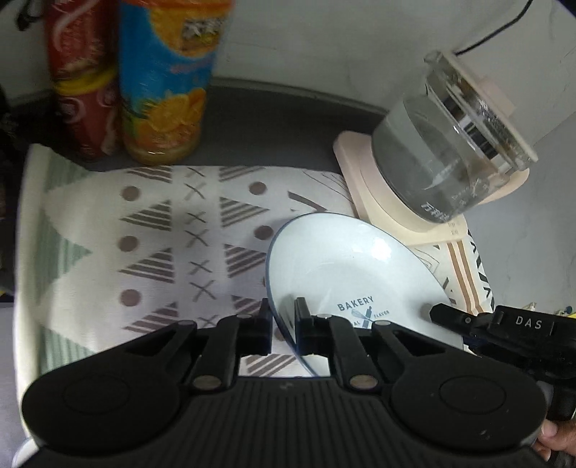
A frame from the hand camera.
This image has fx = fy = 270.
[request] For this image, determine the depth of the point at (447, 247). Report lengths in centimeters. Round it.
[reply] 35
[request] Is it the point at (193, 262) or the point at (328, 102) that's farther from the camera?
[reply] point at (328, 102)
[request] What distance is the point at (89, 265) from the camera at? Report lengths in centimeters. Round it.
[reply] 17
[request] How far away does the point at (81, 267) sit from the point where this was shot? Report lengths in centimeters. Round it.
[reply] 17
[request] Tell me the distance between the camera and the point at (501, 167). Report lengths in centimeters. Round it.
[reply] 18
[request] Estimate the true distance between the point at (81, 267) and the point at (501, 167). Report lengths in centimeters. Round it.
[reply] 38
